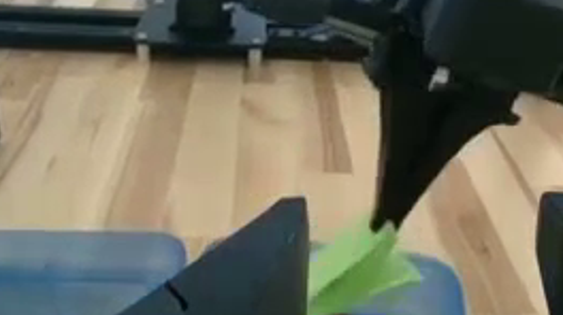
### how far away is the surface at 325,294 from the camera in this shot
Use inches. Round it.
11 inches

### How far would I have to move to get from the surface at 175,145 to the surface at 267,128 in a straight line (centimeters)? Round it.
8 centimeters

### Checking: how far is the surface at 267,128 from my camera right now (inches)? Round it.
23 inches

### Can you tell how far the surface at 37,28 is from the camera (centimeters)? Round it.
69 centimeters

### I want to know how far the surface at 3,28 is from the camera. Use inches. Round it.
27 inches

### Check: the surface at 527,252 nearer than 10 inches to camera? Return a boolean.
False

